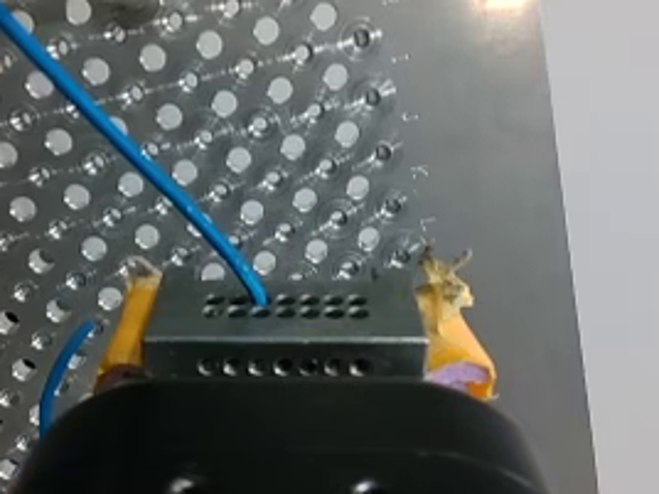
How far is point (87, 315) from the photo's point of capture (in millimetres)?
298

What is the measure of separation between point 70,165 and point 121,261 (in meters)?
0.044

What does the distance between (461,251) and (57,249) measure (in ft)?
0.538

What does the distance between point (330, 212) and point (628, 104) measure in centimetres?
13.0

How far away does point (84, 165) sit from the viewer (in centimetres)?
28.1

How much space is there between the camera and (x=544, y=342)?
328 millimetres

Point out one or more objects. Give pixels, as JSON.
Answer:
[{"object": "black connector", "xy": [281, 330]}, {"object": "blue cable", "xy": [109, 129]}]

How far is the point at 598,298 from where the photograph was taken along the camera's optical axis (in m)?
0.334

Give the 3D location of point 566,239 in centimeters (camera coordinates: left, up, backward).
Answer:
(-10.0, 0.3, -31.9)

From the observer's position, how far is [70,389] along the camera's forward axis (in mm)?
303

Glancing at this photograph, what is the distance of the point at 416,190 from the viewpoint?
30.3 centimetres

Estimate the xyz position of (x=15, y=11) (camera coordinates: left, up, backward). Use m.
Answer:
(0.114, 0.086, -0.267)

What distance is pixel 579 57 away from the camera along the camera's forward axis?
306 millimetres

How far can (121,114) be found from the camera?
281 mm

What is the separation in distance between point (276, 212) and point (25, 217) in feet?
0.318
